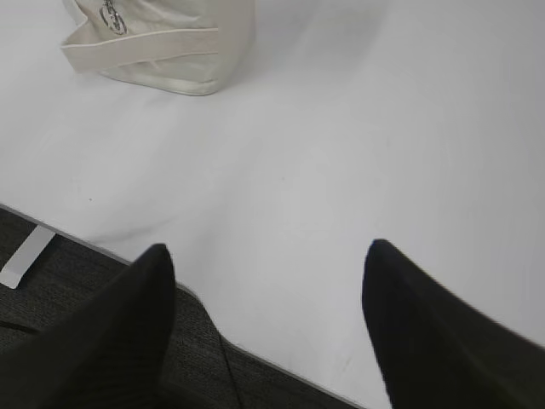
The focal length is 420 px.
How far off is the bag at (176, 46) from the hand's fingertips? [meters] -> ~0.306 m
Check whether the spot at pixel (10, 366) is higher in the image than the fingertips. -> no
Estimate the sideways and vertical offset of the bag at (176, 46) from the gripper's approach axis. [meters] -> 0.077 m left; 0.034 m up
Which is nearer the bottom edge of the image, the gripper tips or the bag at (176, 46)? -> the gripper tips
